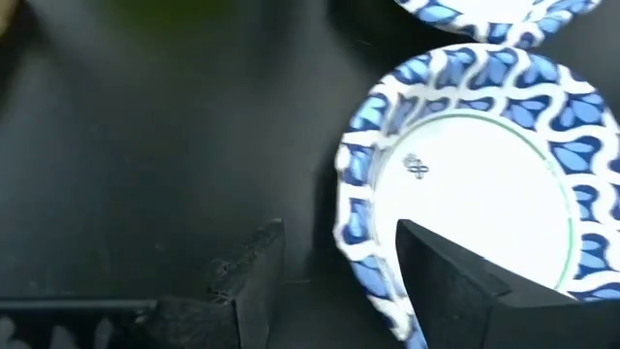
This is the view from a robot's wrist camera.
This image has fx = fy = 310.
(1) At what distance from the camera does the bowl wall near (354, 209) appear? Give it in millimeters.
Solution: approximately 148 mm
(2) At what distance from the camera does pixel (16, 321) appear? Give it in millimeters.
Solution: approximately 35 mm
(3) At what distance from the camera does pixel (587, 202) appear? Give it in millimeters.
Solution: approximately 194 mm
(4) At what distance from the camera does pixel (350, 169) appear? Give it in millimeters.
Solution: approximately 154 mm
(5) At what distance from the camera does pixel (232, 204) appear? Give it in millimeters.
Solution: approximately 181 mm
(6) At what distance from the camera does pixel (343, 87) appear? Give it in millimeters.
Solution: approximately 209 mm
